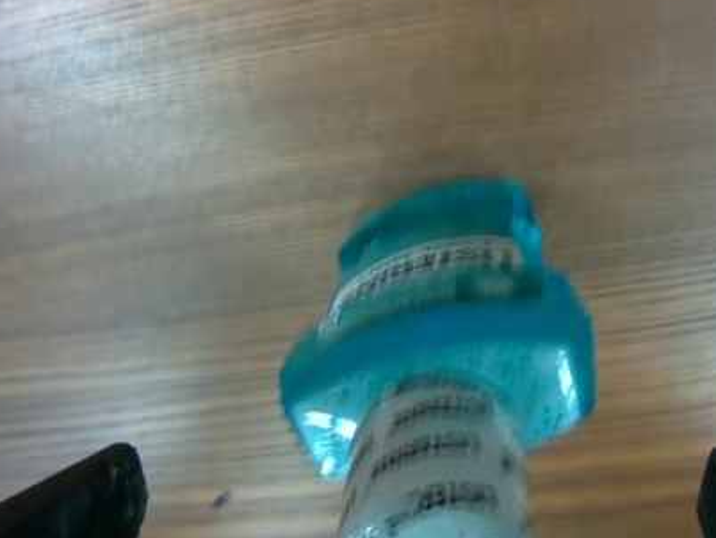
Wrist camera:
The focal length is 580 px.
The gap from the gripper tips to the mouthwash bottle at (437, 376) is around 0.03 metres.
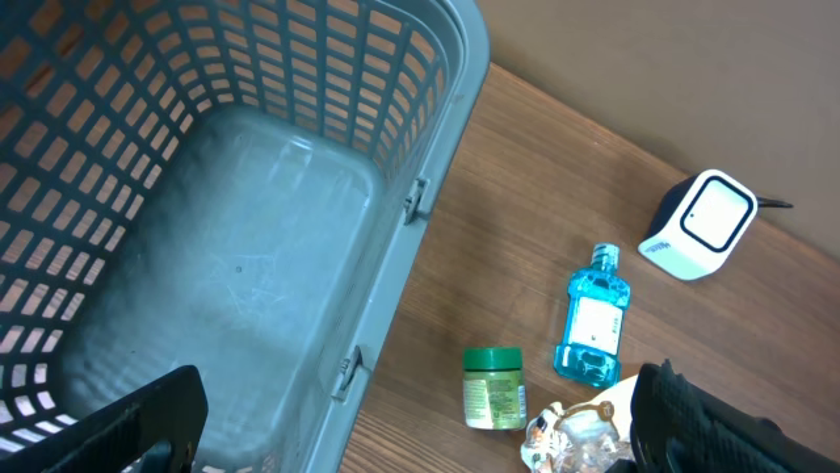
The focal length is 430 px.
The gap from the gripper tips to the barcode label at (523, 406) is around 0.39 metres.
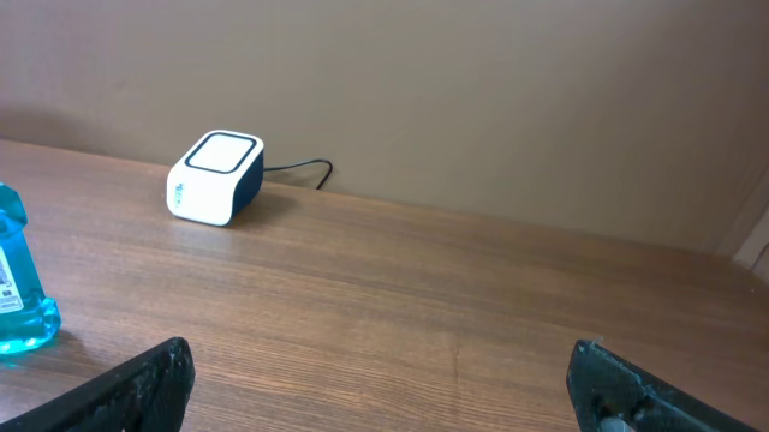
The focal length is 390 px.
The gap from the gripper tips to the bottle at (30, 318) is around 0.32 metres.
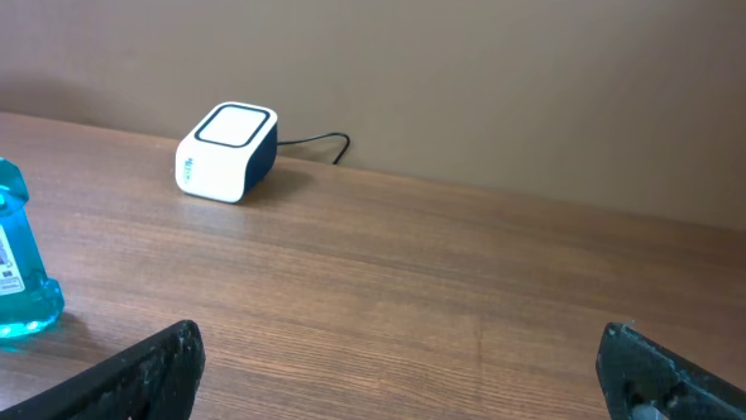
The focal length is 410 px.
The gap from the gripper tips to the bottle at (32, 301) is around 0.32 metres.
